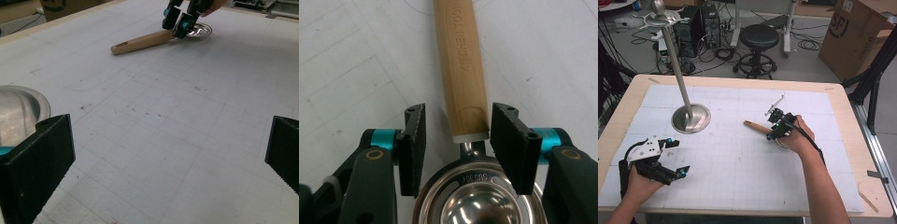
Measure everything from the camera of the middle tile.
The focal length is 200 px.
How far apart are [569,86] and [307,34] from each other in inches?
6.39

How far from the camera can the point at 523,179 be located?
72mm

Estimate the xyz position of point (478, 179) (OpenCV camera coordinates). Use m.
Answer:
(0.012, 0.029, 0.088)

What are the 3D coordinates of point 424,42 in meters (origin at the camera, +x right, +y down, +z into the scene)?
(-0.014, -0.042, 0.122)

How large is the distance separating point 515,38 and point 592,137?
0.075 m

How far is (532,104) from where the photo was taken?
0.125 metres

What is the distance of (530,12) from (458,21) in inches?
2.03

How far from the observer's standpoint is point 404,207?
0.327ft

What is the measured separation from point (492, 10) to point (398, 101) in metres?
0.081

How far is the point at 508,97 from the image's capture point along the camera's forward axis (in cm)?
12.4

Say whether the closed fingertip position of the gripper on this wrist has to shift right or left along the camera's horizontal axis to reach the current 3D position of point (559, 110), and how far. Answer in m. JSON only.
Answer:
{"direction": "right", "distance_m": 0.064}

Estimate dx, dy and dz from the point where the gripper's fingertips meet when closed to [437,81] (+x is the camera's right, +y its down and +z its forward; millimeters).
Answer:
(-9, -24, 7)

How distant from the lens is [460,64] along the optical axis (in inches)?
4.20

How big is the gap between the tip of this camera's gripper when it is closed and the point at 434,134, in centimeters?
1.4

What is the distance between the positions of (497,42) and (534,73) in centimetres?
3.0

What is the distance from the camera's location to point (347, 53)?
0.388ft

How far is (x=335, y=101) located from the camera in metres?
0.115

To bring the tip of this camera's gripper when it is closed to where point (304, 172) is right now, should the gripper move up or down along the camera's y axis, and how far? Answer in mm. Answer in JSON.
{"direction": "down", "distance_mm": 28}

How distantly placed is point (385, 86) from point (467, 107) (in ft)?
0.165

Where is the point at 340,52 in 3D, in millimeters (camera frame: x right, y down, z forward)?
(-65, -36, 118)

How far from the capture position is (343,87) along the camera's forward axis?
116mm

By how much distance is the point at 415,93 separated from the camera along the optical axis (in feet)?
0.390
